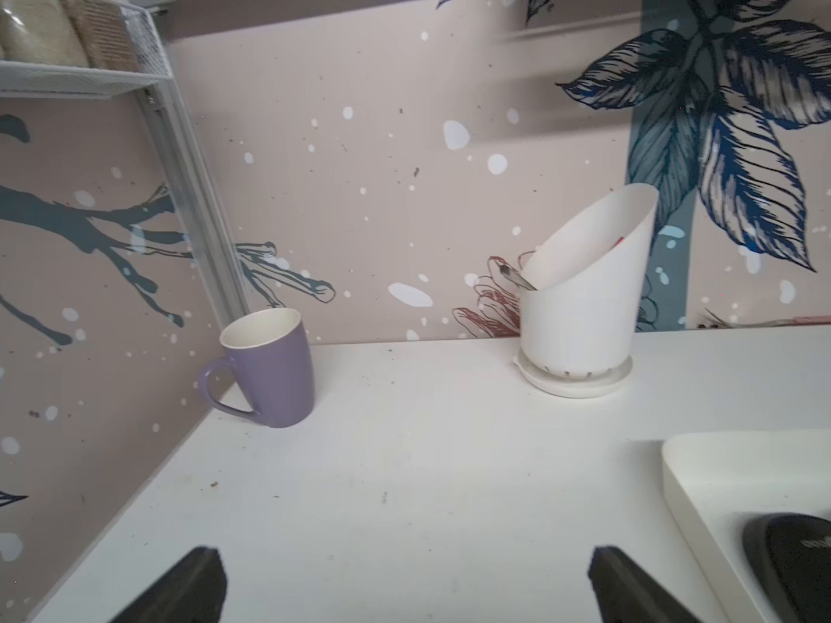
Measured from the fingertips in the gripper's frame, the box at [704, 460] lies 22.2 cm to the right, 12.0 cm down and 16.3 cm forward.
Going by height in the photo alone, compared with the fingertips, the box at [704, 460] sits higher.
